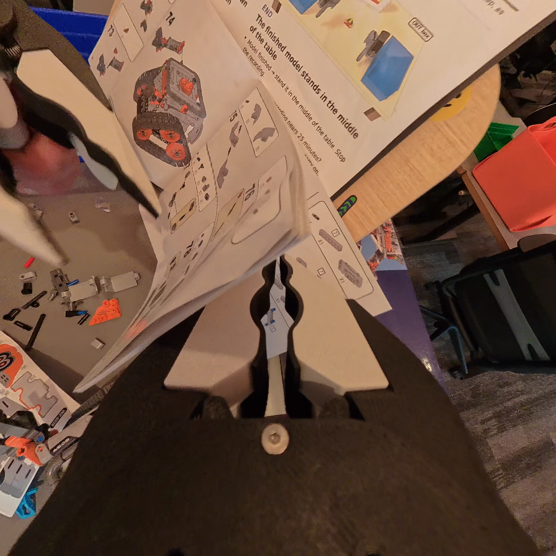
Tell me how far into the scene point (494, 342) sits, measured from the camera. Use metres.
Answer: 1.137 metres
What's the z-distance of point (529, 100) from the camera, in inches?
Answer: 106.3 inches
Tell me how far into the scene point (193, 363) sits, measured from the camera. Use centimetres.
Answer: 6.9 centimetres
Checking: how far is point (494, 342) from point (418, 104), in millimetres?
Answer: 1460 millimetres
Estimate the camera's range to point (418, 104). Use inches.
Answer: 5.1 inches
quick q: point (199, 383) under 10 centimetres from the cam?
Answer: Yes
